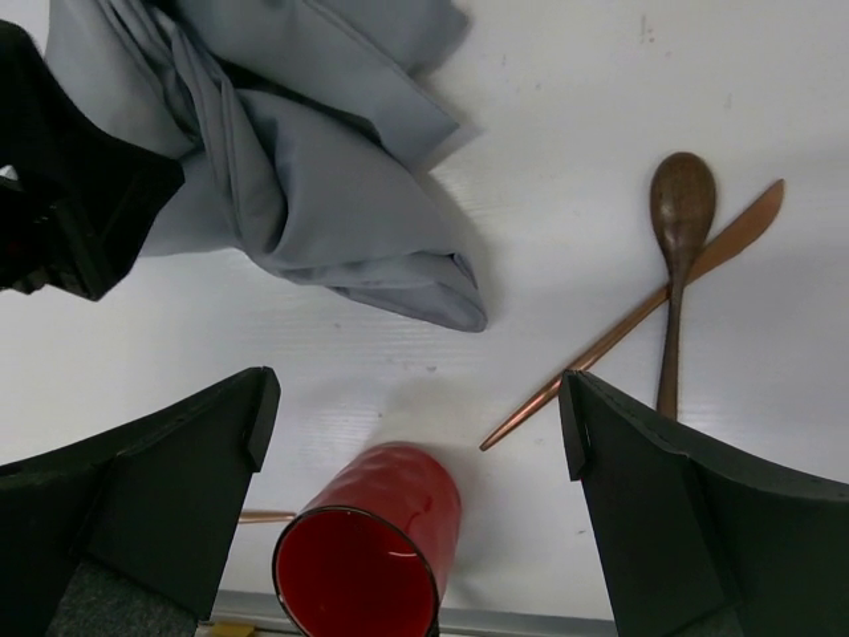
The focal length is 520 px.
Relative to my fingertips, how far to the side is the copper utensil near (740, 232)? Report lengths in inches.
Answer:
right 6.3 inches
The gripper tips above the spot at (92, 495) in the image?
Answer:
yes
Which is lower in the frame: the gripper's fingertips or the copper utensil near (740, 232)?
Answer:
the gripper's fingertips
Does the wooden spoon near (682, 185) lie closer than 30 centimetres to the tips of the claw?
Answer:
yes
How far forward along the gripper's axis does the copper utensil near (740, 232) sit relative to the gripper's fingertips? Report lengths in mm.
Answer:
around 120 millimetres
